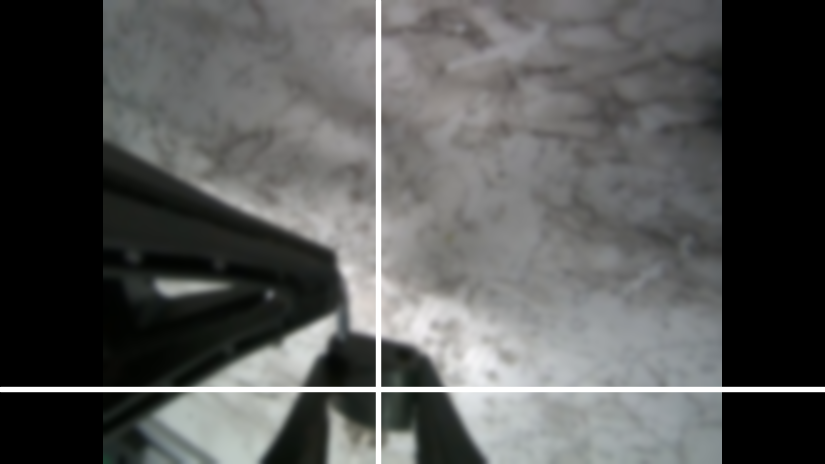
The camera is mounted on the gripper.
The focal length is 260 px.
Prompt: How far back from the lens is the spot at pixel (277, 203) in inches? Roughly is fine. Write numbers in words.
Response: Six inches.

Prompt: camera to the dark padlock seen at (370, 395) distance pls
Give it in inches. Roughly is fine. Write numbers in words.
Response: Three inches.

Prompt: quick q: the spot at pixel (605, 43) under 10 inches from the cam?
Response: Yes.

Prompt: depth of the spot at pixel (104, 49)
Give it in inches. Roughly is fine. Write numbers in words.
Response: Six inches.

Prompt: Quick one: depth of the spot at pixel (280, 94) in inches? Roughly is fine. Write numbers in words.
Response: Six inches.

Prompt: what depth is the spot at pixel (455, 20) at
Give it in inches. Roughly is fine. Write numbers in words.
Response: Five inches.

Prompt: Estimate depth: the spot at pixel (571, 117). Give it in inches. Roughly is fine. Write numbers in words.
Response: Five inches.

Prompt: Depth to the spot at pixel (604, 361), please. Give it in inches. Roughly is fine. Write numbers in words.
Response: Six inches.

